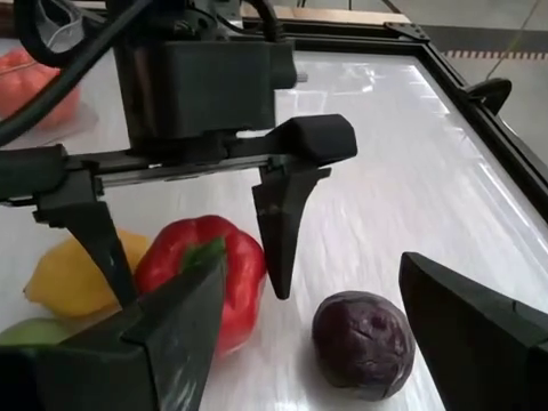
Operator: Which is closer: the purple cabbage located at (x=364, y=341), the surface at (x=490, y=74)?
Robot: purple cabbage located at (x=364, y=341)
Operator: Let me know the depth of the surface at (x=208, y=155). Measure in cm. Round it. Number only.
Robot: 19
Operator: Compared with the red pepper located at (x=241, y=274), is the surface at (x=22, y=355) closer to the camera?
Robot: yes
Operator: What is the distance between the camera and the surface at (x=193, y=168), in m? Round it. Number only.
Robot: 0.19
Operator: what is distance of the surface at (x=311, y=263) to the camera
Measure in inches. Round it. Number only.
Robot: 12
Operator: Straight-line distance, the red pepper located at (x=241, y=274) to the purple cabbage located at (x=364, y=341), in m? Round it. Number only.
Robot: 0.08
